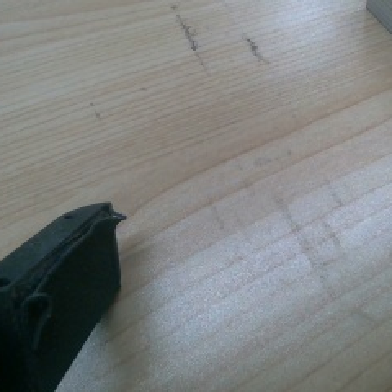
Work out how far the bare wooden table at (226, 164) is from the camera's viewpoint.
The bare wooden table at (226, 164) sits about 4.6 inches away.
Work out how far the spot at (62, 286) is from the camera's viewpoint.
The spot at (62, 286) sits about 2.8 inches away.
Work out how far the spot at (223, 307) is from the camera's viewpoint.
The spot at (223, 307) sits about 3.8 inches away.
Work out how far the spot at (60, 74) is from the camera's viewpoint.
The spot at (60, 74) sits about 5.7 inches away.
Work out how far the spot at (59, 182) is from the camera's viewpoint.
The spot at (59, 182) sits about 4.8 inches away.
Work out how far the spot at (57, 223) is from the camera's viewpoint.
The spot at (57, 223) sits about 3.2 inches away.
